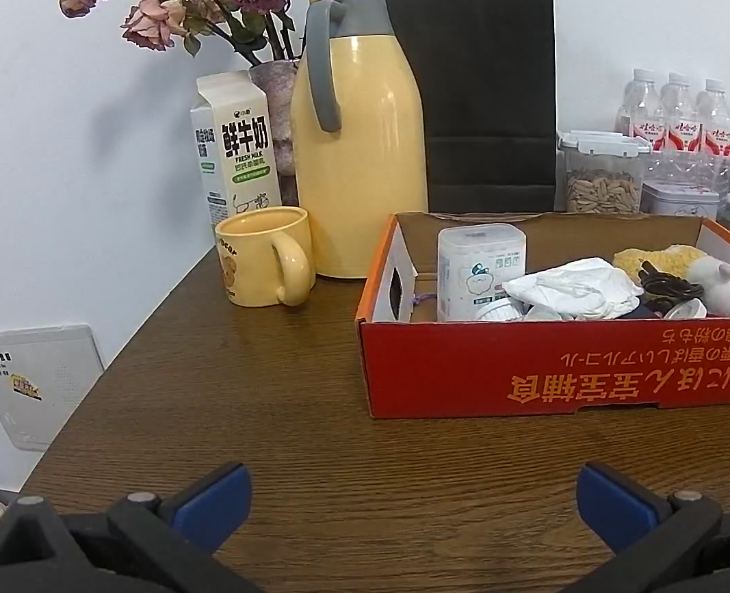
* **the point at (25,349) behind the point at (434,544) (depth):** 70.4 cm
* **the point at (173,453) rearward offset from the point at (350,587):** 10.1 cm
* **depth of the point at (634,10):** 59.8 cm
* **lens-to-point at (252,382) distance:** 37.9 cm
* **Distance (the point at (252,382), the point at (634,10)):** 72.4 cm
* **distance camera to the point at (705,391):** 27.9 cm
